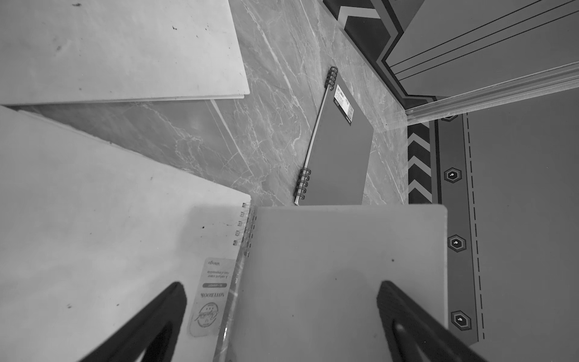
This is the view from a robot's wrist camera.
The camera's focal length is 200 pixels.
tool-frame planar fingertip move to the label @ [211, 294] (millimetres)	left by 70; down by 96
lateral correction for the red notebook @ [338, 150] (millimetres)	right by 103
